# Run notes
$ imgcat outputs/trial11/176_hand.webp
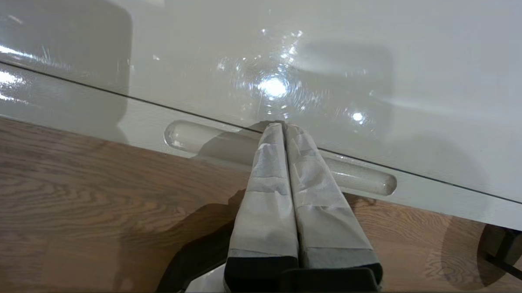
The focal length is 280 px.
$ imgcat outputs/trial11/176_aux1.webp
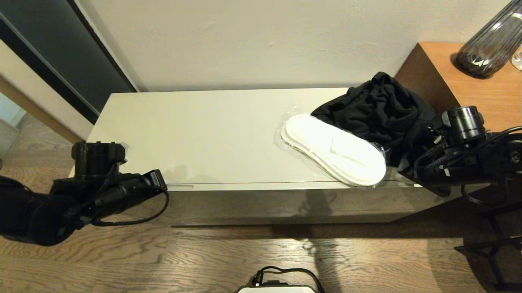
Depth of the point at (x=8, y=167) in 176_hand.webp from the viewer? 62.3 cm.
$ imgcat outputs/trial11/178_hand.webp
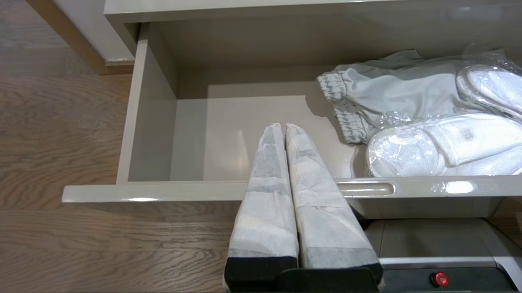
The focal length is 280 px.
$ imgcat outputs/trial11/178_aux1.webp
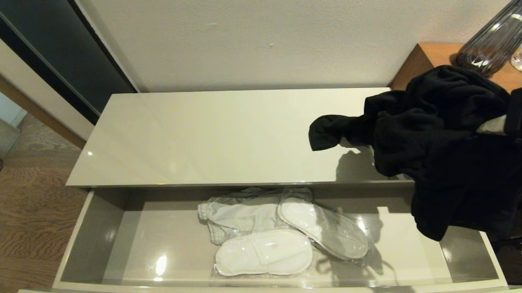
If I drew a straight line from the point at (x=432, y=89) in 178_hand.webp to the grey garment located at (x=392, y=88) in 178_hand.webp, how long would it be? 6.9 cm.
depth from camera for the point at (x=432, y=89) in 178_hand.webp 51.0 cm.
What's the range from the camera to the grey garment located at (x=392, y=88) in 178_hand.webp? 51.7 cm.
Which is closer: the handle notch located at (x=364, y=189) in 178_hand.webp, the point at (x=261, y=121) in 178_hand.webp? The handle notch located at (x=364, y=189) in 178_hand.webp.
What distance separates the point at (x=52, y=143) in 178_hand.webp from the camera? 100.0 cm.
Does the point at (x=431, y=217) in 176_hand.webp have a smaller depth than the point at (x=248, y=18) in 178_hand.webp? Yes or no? No.
